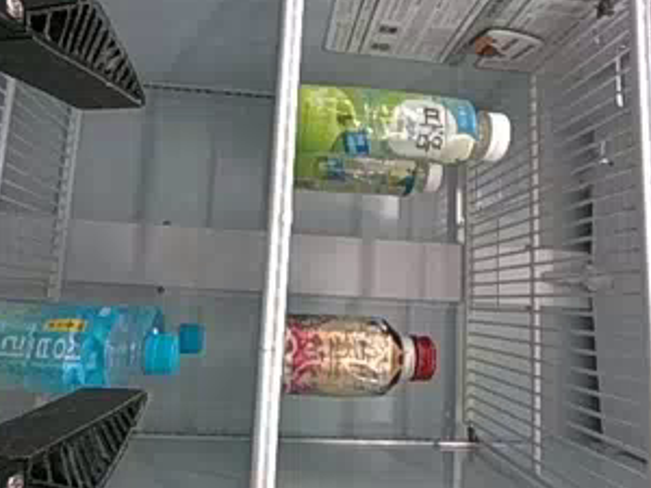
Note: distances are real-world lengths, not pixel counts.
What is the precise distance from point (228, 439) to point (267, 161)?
0.384 m

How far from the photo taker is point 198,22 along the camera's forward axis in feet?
1.617

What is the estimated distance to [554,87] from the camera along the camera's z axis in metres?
0.547

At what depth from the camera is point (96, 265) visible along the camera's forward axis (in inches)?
24.65

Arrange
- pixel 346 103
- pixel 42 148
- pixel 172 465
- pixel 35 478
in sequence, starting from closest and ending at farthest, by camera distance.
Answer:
1. pixel 35 478
2. pixel 346 103
3. pixel 172 465
4. pixel 42 148

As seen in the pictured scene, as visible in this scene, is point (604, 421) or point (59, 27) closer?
point (59, 27)

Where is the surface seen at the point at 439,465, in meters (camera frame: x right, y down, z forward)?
(0.135, 0.263, 0.558)

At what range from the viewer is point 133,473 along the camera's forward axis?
46.7cm

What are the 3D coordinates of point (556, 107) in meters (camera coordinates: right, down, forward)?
(0.281, -0.166, 0.574)

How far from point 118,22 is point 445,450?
0.648 meters

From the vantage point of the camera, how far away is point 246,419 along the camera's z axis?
0.647 m

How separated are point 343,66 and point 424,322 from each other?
0.372m

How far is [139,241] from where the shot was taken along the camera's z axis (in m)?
0.637

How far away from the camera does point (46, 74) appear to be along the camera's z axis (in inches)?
5.87

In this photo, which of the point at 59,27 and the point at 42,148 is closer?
the point at 59,27

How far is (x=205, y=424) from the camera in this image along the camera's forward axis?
0.641m

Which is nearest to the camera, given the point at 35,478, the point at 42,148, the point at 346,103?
the point at 35,478

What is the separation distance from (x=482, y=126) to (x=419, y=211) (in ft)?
1.096

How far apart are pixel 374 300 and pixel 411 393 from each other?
143mm

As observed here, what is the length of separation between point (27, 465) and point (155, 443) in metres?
0.507

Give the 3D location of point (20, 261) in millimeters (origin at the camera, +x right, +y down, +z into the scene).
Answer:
(-400, 23, 608)

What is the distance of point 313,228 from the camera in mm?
684

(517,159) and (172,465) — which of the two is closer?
(172,465)
